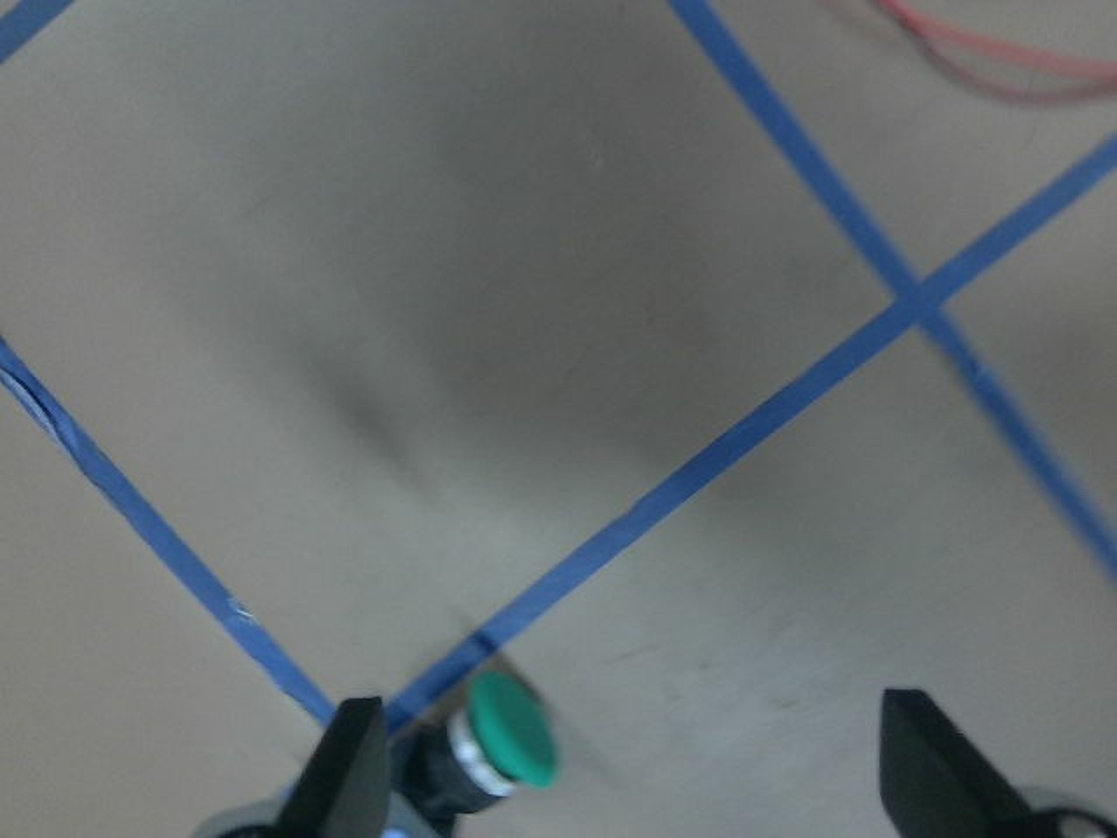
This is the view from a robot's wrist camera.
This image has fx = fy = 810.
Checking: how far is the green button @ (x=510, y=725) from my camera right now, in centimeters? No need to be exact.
It's roughly 25 centimeters from the lens.
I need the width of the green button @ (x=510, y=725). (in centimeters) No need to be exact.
About 2 centimeters, judging by the image.
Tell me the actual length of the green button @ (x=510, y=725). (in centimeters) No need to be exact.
around 4 centimeters
